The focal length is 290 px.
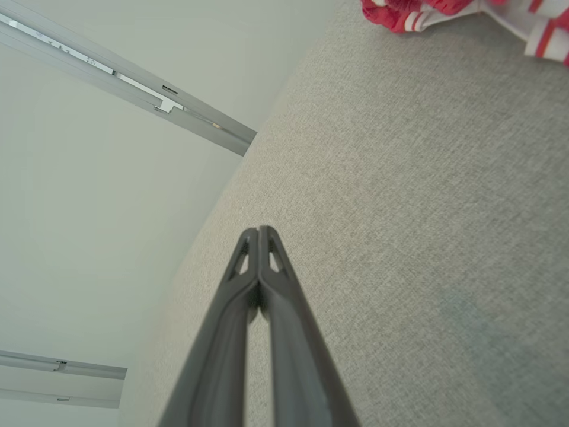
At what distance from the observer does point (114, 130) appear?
2.057ft

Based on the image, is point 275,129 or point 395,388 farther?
point 275,129

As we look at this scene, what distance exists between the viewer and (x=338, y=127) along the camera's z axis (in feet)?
0.79

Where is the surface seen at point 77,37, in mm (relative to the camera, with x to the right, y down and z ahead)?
(-408, -350, 519)

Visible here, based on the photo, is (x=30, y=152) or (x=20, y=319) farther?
(x=20, y=319)

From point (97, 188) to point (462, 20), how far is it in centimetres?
76.4

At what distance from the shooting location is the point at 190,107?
657 mm

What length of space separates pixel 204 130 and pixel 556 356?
699 millimetres

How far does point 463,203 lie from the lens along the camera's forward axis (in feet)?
0.48

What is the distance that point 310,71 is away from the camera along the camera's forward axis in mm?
331

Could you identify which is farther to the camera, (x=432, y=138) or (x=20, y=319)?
(x=20, y=319)

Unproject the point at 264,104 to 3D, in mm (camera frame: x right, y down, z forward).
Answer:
(-48, -264, 708)

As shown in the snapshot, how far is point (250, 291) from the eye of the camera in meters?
0.07

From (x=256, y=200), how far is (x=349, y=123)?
0.421 feet

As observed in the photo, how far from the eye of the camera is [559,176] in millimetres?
122

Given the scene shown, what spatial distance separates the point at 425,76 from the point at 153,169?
0.66 meters

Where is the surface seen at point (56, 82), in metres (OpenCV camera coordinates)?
(-0.473, -0.276, 0.544)

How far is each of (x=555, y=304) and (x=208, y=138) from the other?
2.275 feet

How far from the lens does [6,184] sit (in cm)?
60.3

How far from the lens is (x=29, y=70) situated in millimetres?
518

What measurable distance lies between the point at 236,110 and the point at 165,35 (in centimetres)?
21.6

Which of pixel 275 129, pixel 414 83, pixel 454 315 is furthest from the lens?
pixel 275 129

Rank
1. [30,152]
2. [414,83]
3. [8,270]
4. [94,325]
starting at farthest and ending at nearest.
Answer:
[94,325]
[8,270]
[30,152]
[414,83]
